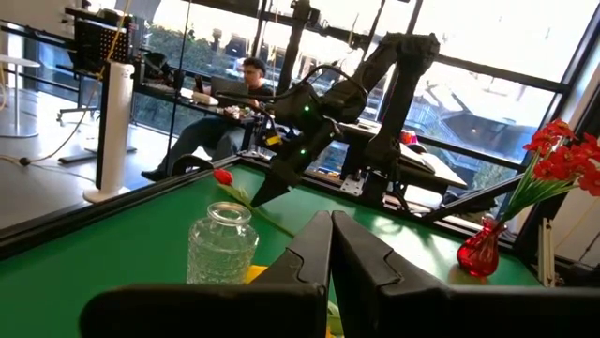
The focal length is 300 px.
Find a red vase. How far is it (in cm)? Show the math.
Position in the image: (478, 250)
Edge pixels: (473, 275), (487, 218)
Apparent span = √((487 - 473)² + (275 - 218)²) = 59 px
True span ≈ 11.8 cm
Distance = focal length × true span / apparent span = 300 × 11.8 / 59 = 60.0 cm
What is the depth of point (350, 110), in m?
0.550
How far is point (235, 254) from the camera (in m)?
0.321
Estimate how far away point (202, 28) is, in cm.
340.9
